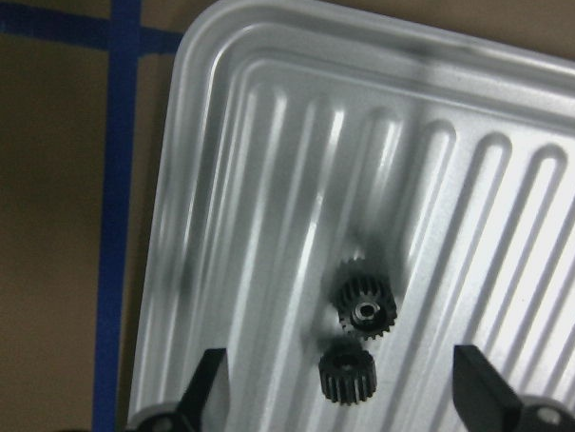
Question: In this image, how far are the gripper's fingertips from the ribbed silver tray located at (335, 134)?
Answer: It's 83 millimeters.

